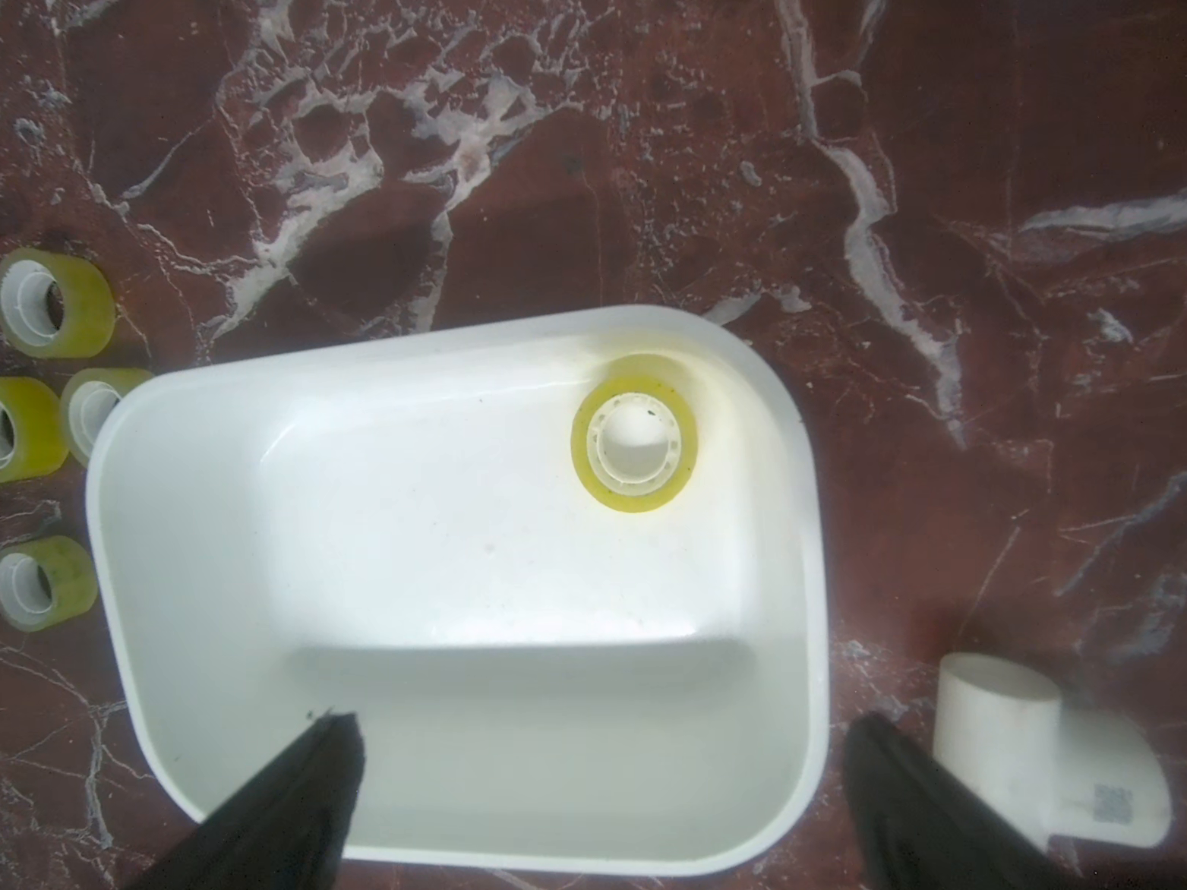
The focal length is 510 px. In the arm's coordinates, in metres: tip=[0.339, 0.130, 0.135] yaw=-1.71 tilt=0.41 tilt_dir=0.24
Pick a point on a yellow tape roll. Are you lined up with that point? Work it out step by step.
Yellow tape roll: pixel (5, 422)
Going straight down, the gripper lands at: (646, 553)
Offset right in the image ≈ -0.334 m
Offset up in the image ≈ 0.046 m
Image right, in the arm's axes = (cos(yaw), sin(yaw)) = (cos(-1.71), sin(-1.71)) = (-0.139, -0.990)
Image up, in the arm's axes = (-sin(yaw), cos(yaw)) = (0.990, -0.139)
Move = offset right × image right + offset up × image up = -0.334 × (-0.139, -0.990) + 0.046 × (0.990, -0.139) = (0.092, 0.324) m
Target = tip + move = (0.339, 0.130) + (0.092, 0.324) = (0.431, 0.454) m
Length of the move = √(0.092² + 0.324²) = 0.337 m
Lined up (within 0.02 m)? 0.337 ≥ 0.02, so no
